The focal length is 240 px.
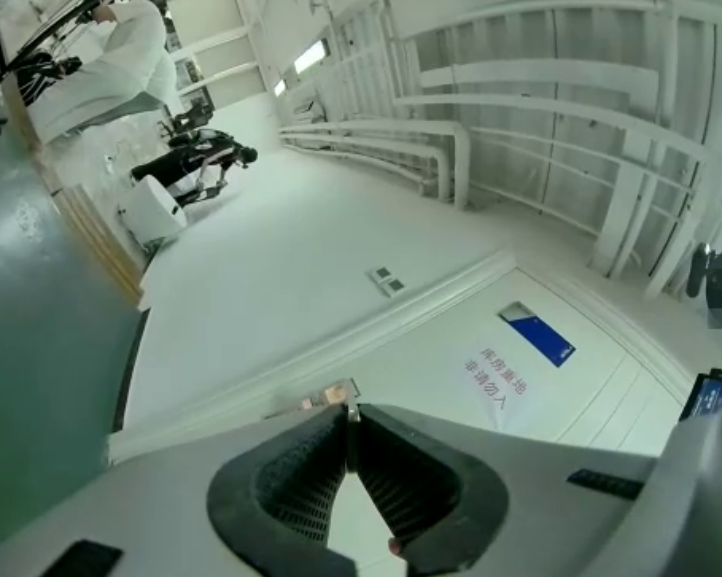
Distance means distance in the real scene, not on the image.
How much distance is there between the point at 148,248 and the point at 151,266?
0.415 meters

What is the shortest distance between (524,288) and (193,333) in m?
1.586

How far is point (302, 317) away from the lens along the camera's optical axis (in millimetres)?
1032

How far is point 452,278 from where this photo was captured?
99.8cm

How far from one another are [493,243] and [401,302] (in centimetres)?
62.0

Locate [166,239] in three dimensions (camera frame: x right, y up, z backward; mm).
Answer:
(-2268, 582, -2312)

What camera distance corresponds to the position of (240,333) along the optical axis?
1027mm

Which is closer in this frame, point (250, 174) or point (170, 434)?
point (170, 434)

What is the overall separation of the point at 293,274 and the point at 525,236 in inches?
50.37

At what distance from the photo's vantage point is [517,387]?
2.119 ft

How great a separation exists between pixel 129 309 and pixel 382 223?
180.2 cm

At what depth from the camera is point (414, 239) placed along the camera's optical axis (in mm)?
1305

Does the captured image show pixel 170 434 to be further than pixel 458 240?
No

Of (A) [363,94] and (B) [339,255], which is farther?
(A) [363,94]

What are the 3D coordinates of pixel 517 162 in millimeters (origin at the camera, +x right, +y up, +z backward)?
(977, 775, -1264)

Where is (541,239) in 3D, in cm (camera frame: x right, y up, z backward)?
(95.9, 26.0, -111.4)

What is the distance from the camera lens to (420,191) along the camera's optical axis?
5.515 feet

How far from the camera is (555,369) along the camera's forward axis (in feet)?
2.126

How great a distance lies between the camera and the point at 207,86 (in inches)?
146.01

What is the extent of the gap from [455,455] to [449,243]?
4.141 ft

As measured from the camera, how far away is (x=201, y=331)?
1086mm

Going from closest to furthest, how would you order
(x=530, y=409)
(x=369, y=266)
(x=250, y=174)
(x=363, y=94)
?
(x=530, y=409), (x=369, y=266), (x=363, y=94), (x=250, y=174)

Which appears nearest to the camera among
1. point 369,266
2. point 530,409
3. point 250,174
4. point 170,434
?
point 530,409
